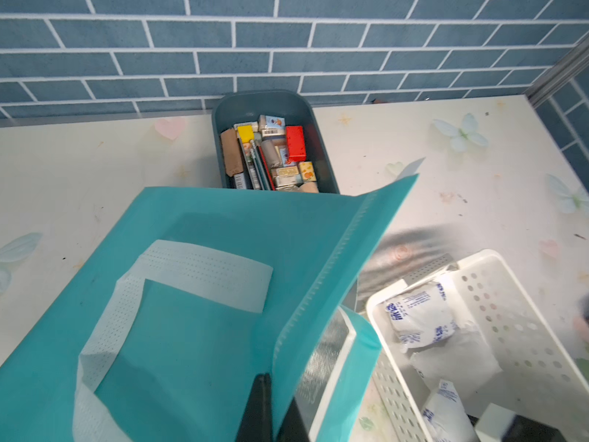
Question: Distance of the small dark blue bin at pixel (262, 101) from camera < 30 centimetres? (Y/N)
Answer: N

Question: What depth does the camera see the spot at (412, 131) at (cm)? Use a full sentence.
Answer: The camera sees the spot at (412, 131) at a depth of 54.9 centimetres.

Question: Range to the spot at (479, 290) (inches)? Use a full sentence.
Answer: The spot at (479, 290) is at a depth of 14.3 inches.

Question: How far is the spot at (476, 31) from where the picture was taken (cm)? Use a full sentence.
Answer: The spot at (476, 31) appears at a camera distance of 49.8 centimetres.

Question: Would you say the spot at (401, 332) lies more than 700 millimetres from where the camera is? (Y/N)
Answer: N

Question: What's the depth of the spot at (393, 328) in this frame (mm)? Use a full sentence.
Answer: The estimated depth of the spot at (393, 328) from the camera is 363 millimetres.

